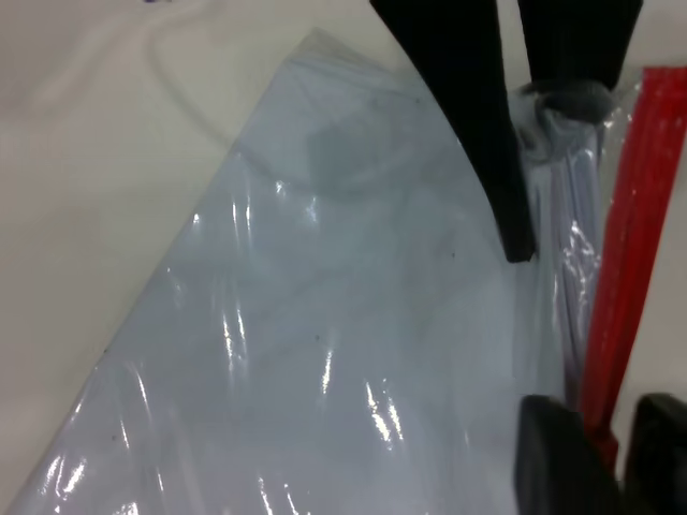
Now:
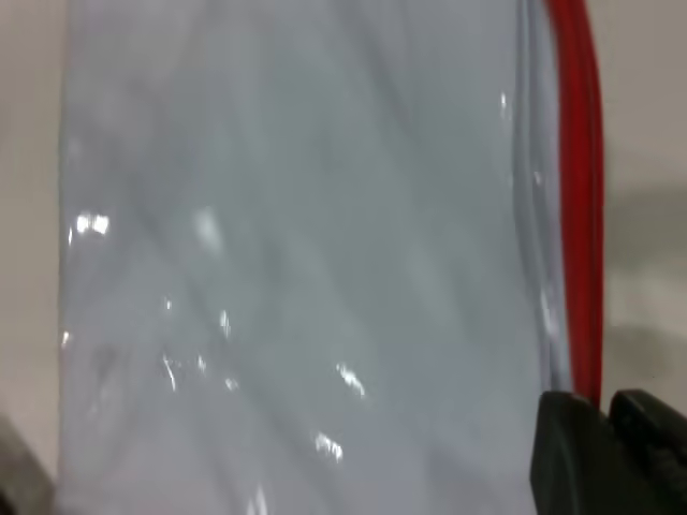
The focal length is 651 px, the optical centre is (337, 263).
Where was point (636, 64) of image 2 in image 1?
out of view
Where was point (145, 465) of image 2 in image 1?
out of view
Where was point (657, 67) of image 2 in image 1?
out of view
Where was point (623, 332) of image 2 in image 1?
out of view
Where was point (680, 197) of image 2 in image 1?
out of view
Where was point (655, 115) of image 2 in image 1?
out of view
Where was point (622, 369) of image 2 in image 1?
out of view
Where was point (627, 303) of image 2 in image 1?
out of view
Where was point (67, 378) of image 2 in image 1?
out of view
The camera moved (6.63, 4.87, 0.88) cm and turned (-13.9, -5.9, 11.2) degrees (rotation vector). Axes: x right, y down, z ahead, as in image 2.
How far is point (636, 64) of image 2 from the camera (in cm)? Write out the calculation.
Match in image 1: out of view, so can't triangulate
Depth by eye ≈ 20.1 cm
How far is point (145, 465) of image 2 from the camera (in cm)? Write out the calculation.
Match in image 1: out of view, so can't triangulate
Depth by eye ≈ 26.8 cm
